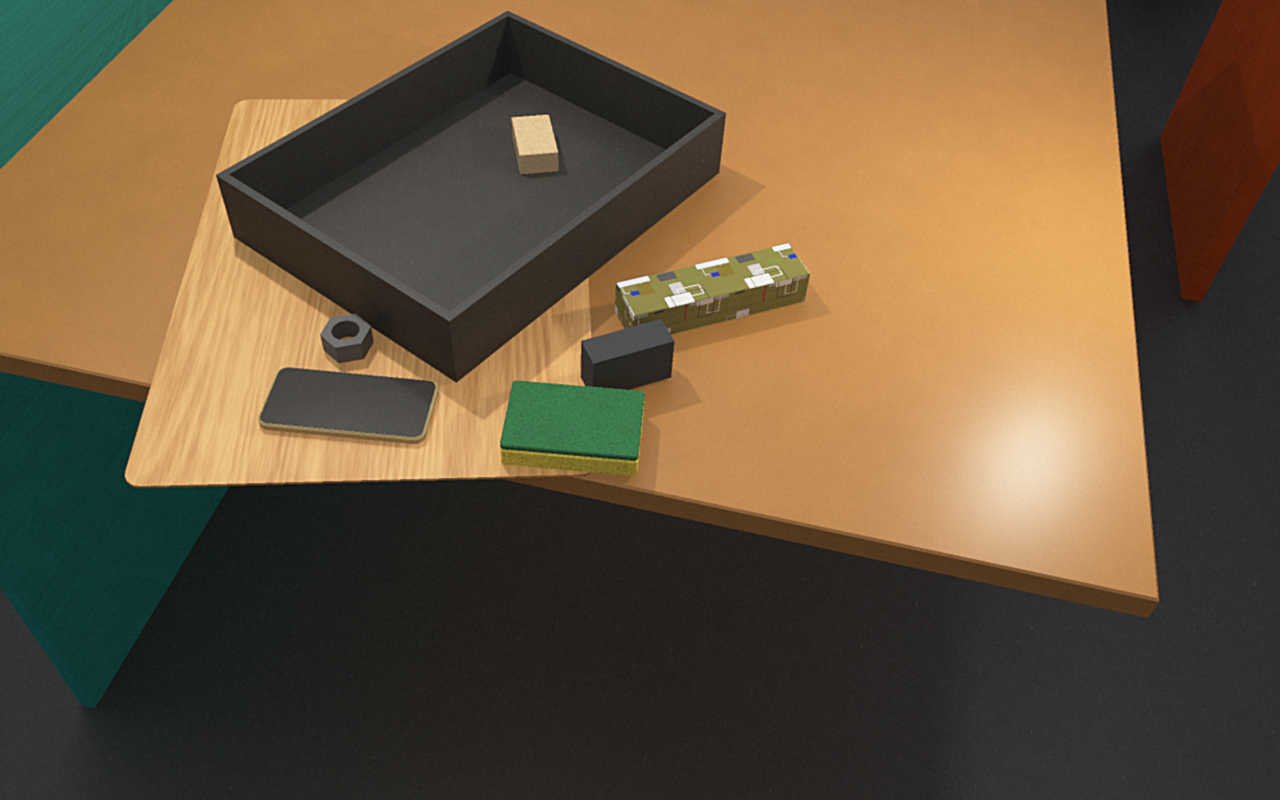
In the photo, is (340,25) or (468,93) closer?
(468,93)

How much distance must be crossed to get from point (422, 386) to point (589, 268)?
21.0 centimetres

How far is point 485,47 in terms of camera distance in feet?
4.13

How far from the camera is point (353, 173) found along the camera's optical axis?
3.869 ft

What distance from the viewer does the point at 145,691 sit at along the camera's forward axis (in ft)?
5.15

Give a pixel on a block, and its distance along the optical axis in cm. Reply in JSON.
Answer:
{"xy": [628, 357], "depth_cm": 96.5}

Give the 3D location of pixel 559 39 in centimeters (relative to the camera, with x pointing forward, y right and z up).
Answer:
(123.6, -8.8, 39.3)

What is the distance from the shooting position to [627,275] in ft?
3.61

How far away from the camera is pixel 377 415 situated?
954mm

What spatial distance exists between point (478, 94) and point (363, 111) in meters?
0.17

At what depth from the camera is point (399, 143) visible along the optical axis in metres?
1.22

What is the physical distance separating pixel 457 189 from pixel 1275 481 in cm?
150.3

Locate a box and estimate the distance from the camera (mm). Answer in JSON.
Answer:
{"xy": [534, 144], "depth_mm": 1184}

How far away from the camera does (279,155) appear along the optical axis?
109.3 cm

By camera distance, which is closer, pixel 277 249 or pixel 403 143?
pixel 277 249

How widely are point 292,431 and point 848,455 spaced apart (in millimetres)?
467

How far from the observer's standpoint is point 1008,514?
926 millimetres

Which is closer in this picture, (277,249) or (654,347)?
(654,347)

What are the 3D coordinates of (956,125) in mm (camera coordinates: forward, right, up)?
(1295, 361, 314)
